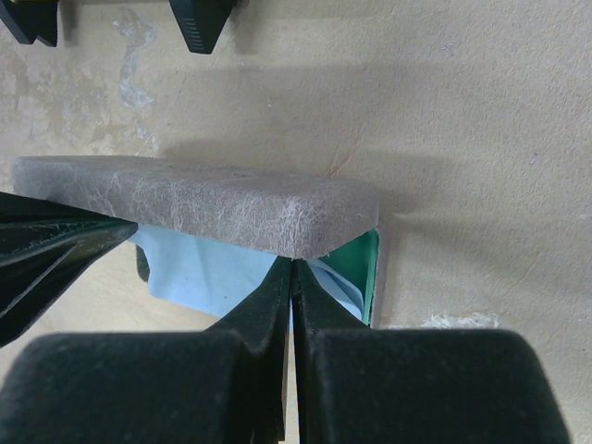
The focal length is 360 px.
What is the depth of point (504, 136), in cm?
14.0
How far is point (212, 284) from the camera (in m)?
0.21
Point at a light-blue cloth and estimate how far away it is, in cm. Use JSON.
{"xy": [198, 273], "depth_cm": 21.3}
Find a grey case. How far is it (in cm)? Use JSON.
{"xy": [194, 204], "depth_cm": 11.4}
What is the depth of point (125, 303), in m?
0.29
